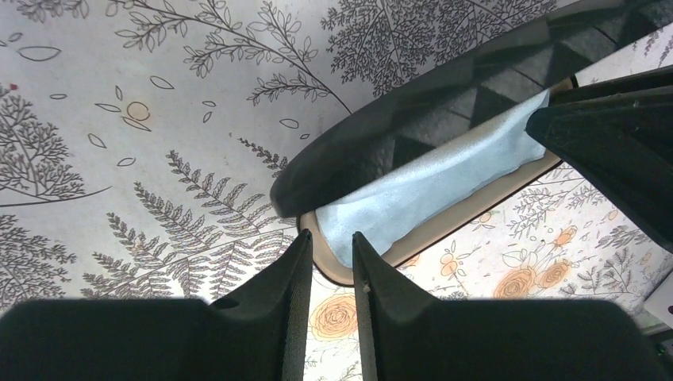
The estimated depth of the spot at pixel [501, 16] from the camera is 159mm.
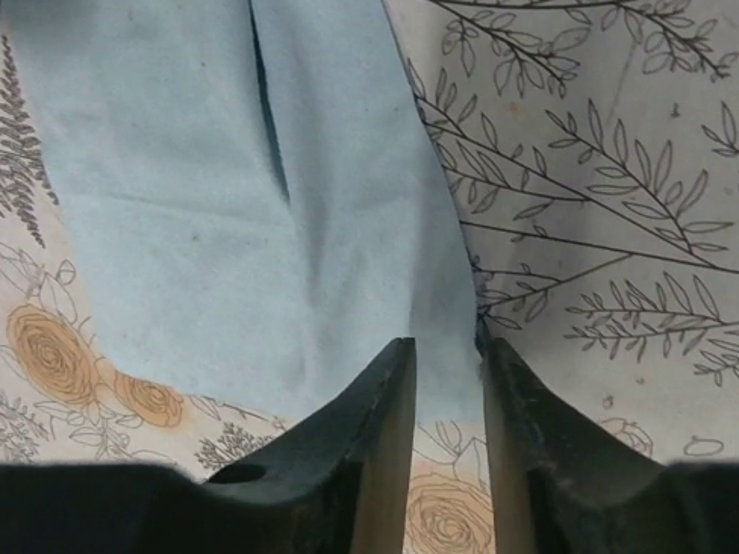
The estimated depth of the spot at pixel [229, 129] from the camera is 158mm.
